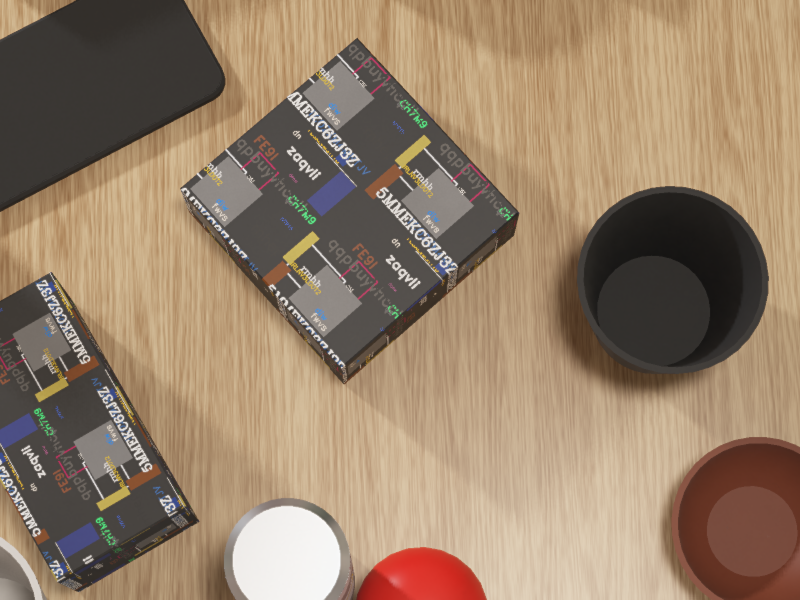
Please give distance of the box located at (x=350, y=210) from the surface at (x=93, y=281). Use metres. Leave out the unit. 0.138
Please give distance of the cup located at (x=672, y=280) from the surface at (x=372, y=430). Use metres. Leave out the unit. 0.164
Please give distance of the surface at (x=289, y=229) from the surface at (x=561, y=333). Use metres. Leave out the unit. 0.146
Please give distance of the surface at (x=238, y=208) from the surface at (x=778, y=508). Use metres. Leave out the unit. 0.295
